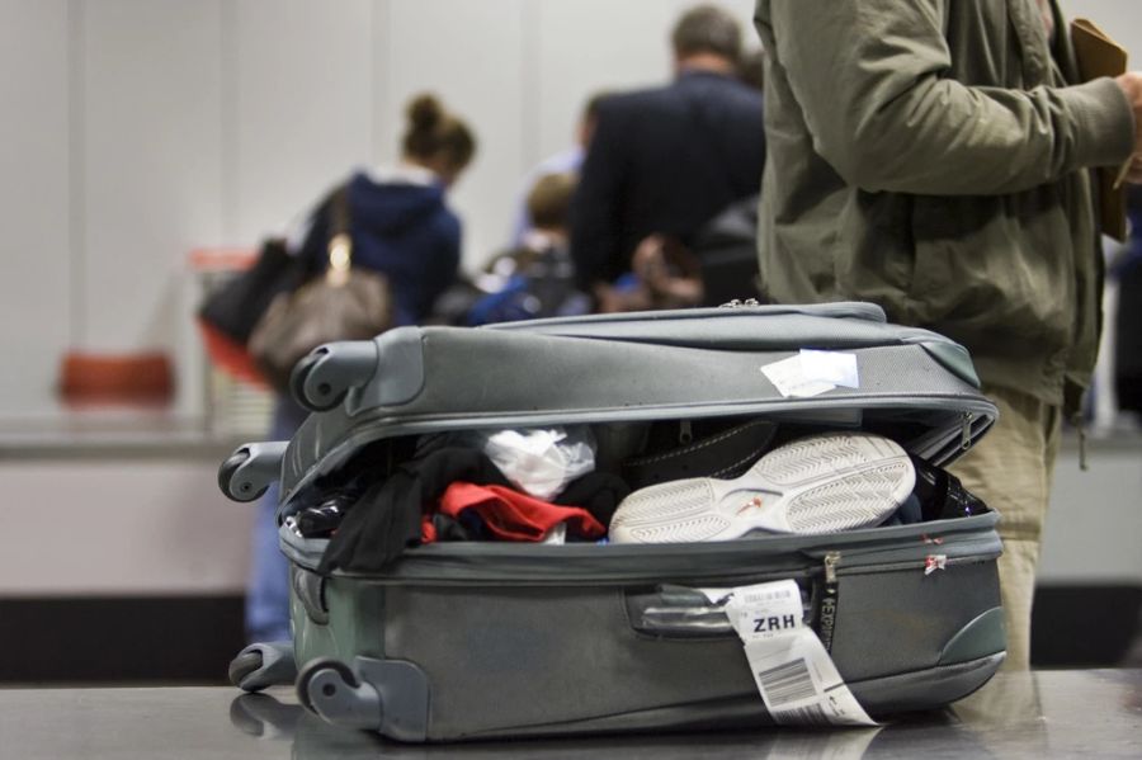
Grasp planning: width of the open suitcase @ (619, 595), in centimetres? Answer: I'd estimate 39.5 cm.
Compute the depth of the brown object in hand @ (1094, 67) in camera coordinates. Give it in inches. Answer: 114.8 in or so.
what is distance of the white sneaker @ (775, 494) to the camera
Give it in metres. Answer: The white sneaker @ (775, 494) sits about 2.316 m away.
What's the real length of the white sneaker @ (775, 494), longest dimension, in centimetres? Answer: 29.7 cm, roughly.
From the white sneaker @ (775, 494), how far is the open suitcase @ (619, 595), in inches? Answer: Roughly 7.1 in.
